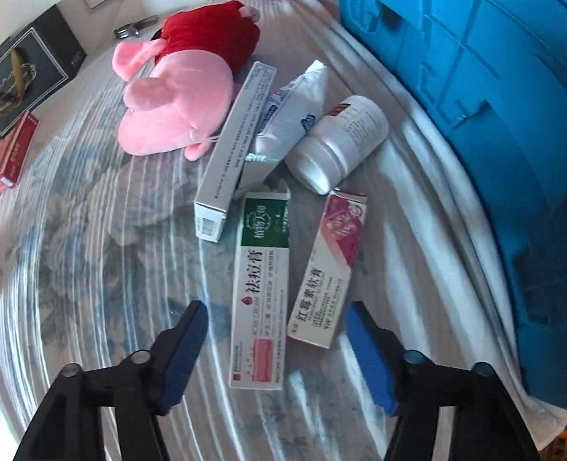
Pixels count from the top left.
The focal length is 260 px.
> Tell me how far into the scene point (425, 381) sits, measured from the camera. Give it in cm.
About 6.1 centimeters from the camera.
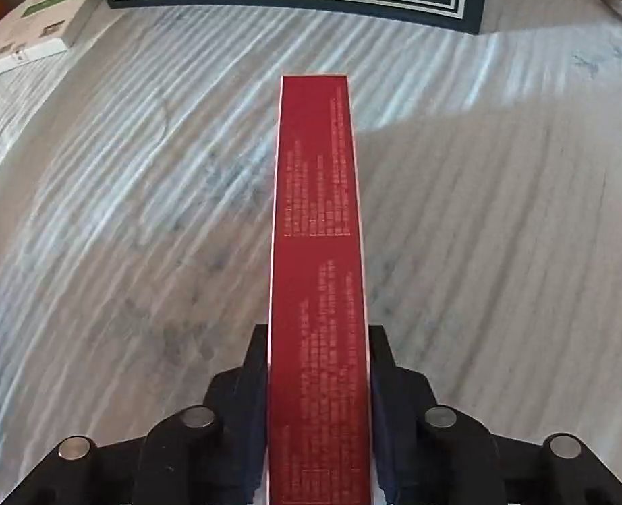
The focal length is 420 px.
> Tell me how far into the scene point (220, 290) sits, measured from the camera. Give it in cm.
About 16.0 centimeters from the camera.
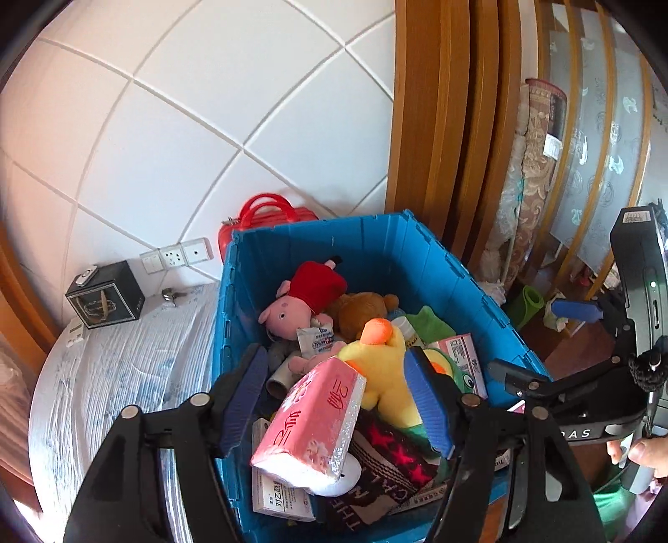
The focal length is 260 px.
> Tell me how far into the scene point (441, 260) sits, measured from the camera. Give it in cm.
About 44.8 centimeters from the camera.
